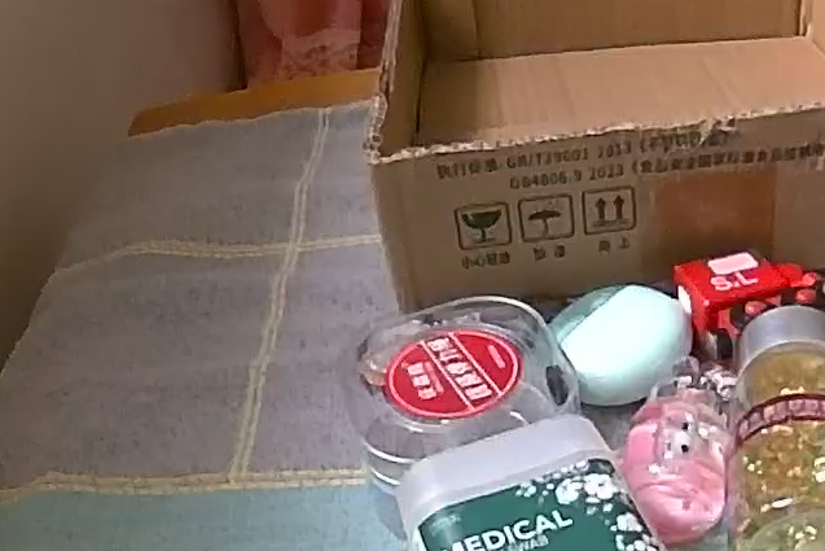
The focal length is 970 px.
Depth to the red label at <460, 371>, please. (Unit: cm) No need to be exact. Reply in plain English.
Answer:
The distance between the lens and the red label at <460, 371> is 31 centimeters.
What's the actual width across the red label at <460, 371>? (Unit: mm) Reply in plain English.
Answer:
A gripper closing on the red label at <460, 371> needs an opening of about 44 millimeters.
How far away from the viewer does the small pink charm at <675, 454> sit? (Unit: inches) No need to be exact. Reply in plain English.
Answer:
The small pink charm at <675, 454> sits 12 inches from the camera.
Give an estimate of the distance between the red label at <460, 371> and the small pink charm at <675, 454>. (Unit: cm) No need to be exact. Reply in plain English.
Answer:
The vector from the red label at <460, 371> to the small pink charm at <675, 454> has a length of 7 centimeters.
